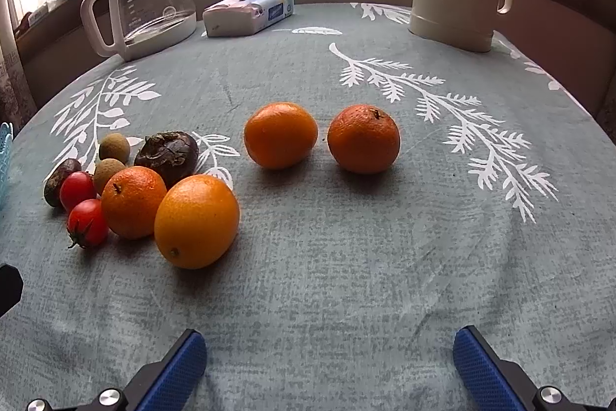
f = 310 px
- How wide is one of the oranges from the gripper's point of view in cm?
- Probably around 4.1 centimetres.
